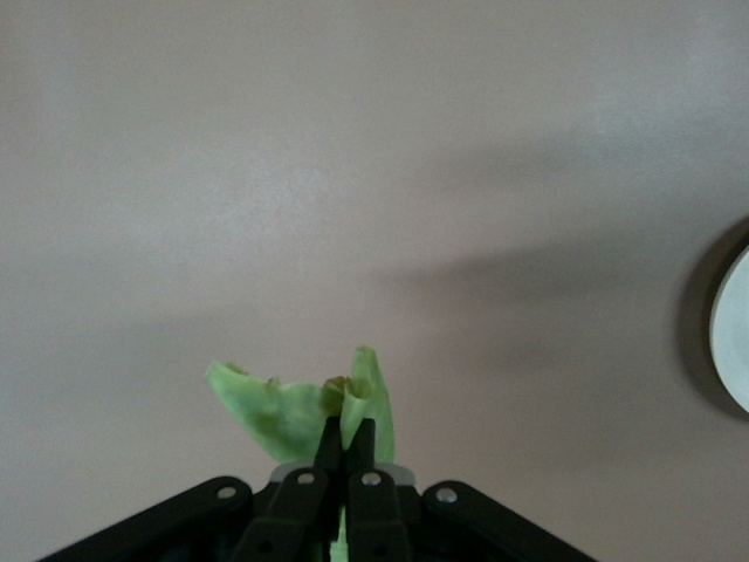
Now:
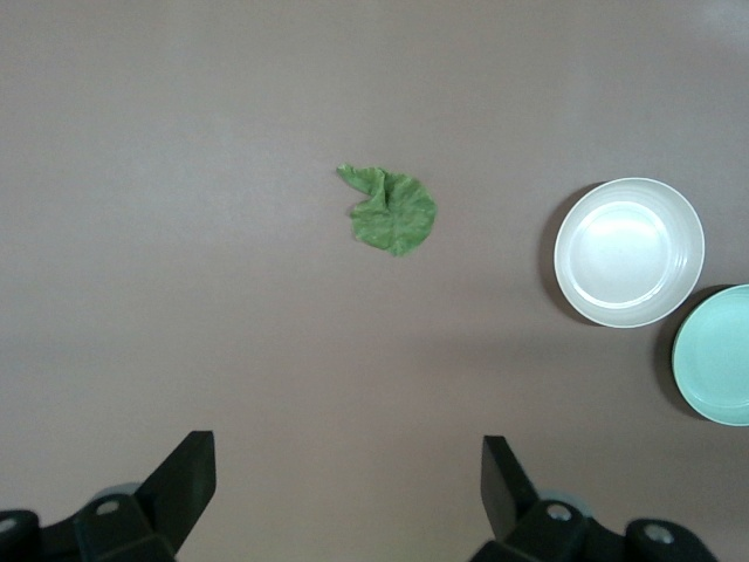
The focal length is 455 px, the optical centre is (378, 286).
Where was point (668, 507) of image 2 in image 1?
out of view
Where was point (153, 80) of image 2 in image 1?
[30, 190]
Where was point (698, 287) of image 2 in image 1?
out of view
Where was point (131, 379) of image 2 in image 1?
out of view
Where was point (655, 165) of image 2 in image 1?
out of view
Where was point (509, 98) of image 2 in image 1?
[595, 97]
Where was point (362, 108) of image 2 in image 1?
[353, 165]
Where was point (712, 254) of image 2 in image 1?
out of view
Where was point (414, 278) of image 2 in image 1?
[484, 403]
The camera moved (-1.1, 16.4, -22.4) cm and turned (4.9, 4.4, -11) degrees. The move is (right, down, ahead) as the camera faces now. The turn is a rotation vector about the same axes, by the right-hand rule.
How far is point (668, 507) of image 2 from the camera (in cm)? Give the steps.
Match in image 1: out of view, so can't triangulate
Estimated depth ≈ 66.0 cm
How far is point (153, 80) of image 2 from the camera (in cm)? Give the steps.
Match in image 1: (30, 190)
Lens distortion: small
With the camera's turn undone = (30, 190) rotated by (-4.9, -4.4, 11) degrees = (2, 155)
Shift in x = 2 - 153 = -151 px
Pixels from centre = 2 - 378 = -376 px
Depth = (focal length × move right - pixels from centre × move ahead) / shift = (455 × (-1.1) - (-376) × (-22.4)) / (-151) = (-500.5 - 8422.4) / (-151) = -8922.9 / (-151) = 59.1 cm
